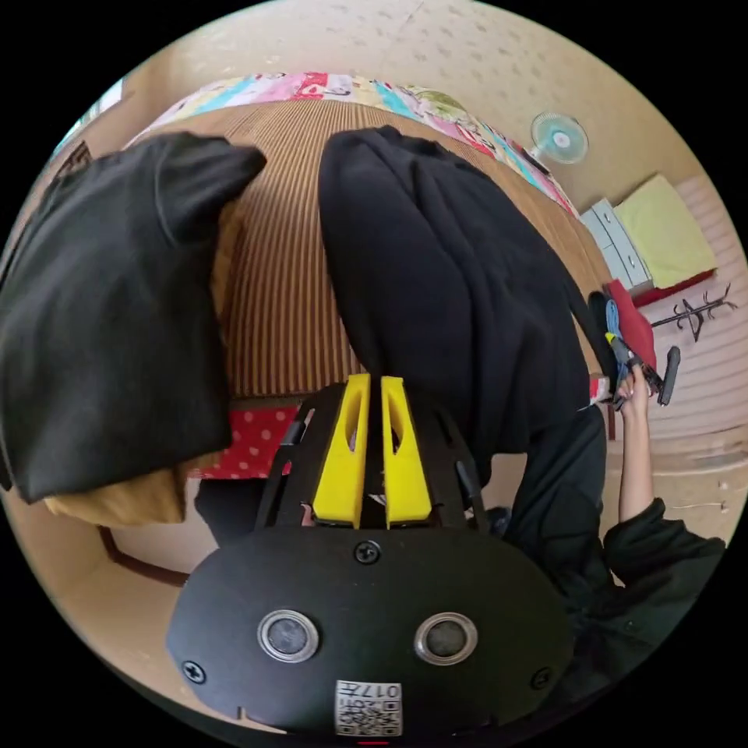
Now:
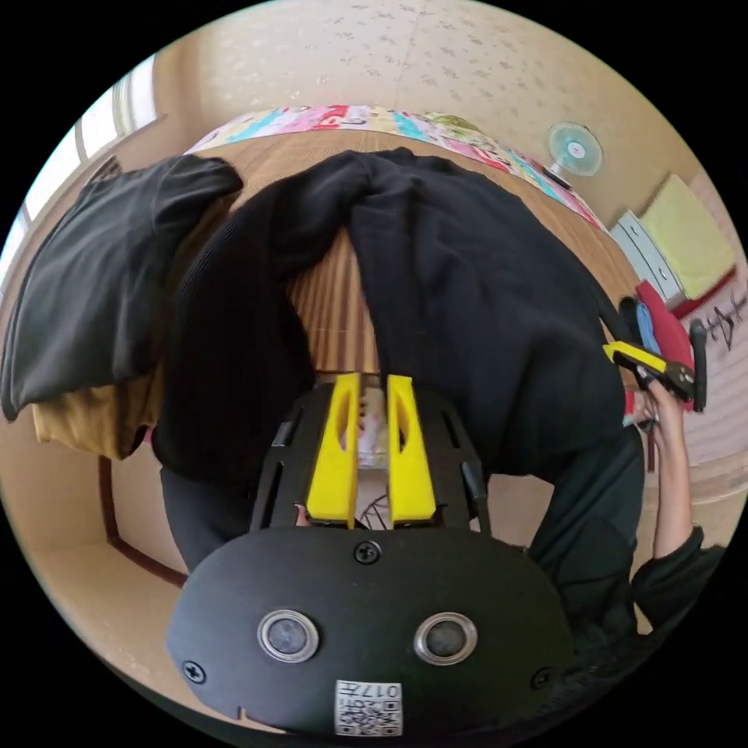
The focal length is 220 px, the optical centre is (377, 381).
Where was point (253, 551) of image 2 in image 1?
on the gripper
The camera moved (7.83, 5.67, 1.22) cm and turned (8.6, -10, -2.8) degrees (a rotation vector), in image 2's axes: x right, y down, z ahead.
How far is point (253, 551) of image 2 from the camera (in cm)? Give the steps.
Same point in image 1: it moves with the camera, so can't triangulate
Depth by eye ≈ 4.2 cm
